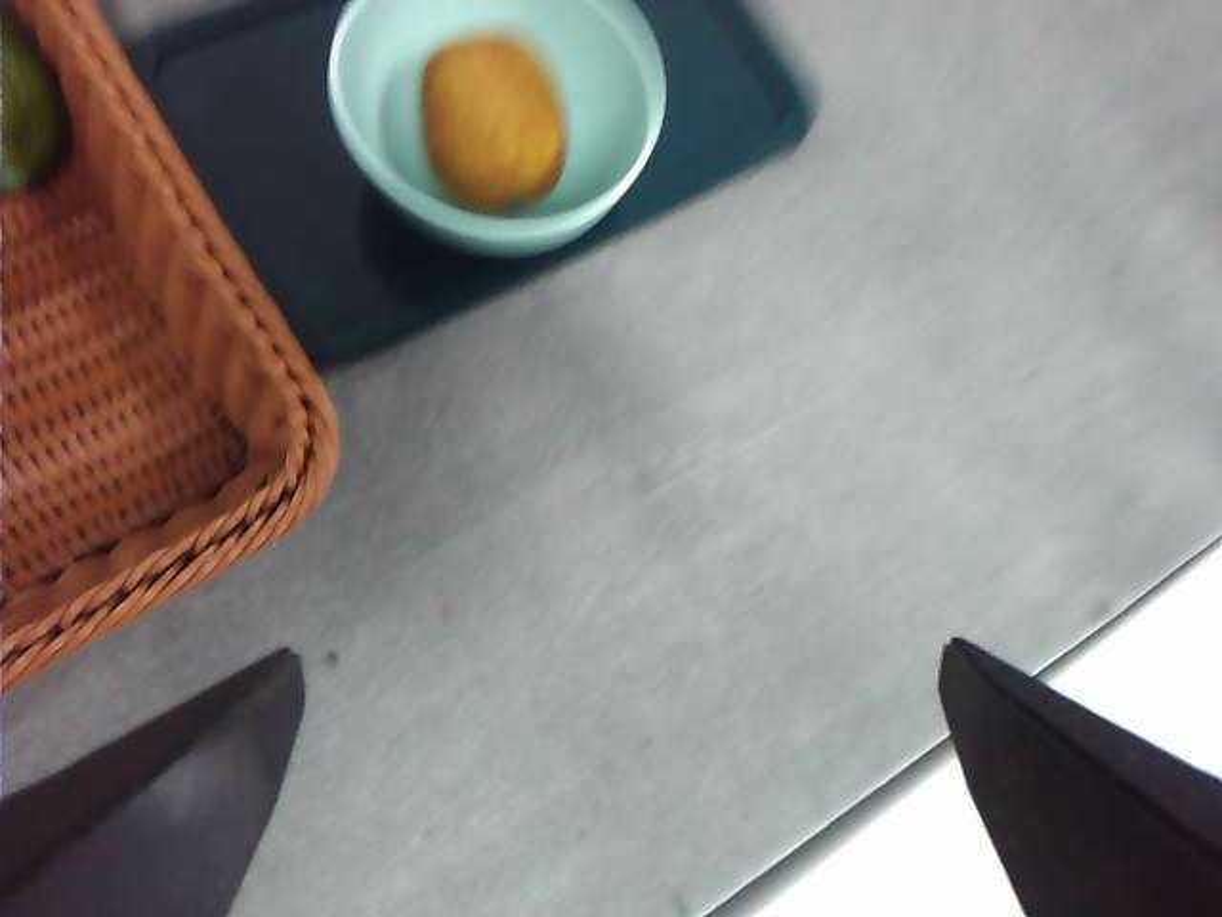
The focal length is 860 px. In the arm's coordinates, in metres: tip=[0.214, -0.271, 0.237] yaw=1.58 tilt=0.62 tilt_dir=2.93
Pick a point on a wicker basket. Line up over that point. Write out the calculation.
Wicker basket: at (115, 383)
Going straight down, the gripper lands at: (539, 674)
Gap right in the picture ~ -0.157 m
Gap up in the picture ~ 0.103 m
Picture right, in the arm's axes = (cos(yaw), sin(yaw)) = (cos(1.58), sin(1.58)) = (-0.009, 1.000)
Picture up, in the arm's axes = (-sin(yaw), cos(yaw)) = (-1.000, -0.009)
Move = gap right * picture right + gap up * picture up = -0.157 * (-0.009, 1.000) + 0.103 * (-1.000, -0.009) = (-0.102, -0.158) m
Goal = tip + move = (0.214, -0.271) + (-0.102, -0.158) = (0.112, -0.429) m
Length of the move = sqrt((-0.102)**2 + (-0.158)**2) = 0.188 m
Lined up to begin with (within 0.02 m)? 0.188 >= 0.02, so no
